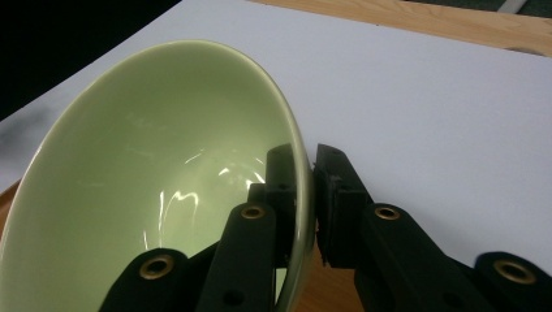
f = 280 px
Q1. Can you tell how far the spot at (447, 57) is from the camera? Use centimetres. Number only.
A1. 29.6

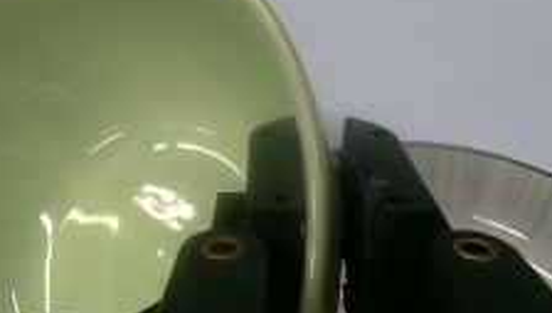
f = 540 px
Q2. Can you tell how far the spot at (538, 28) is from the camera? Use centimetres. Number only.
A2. 24.0

